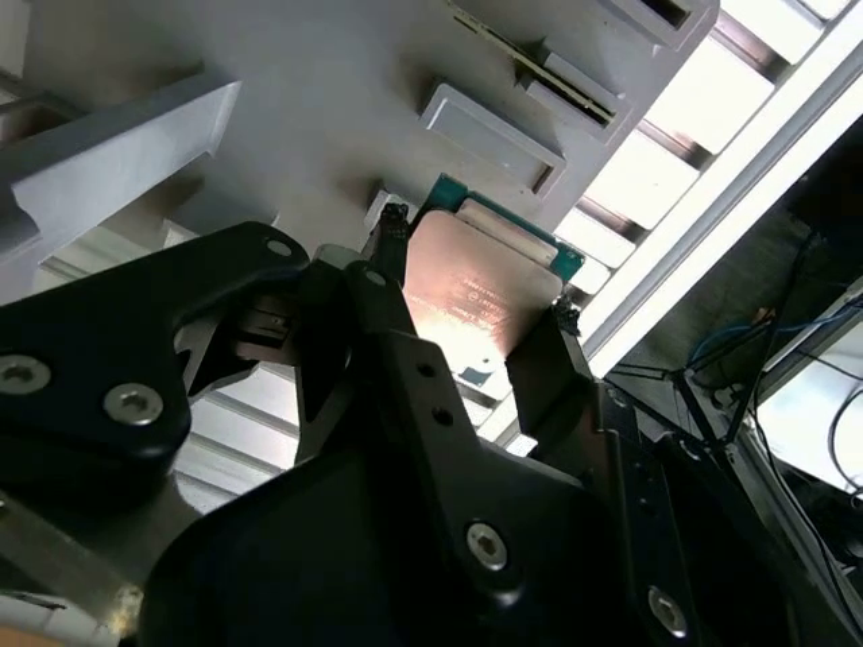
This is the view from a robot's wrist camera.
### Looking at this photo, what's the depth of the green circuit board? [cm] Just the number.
13.3

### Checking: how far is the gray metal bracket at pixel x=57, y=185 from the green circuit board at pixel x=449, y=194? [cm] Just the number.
9.1

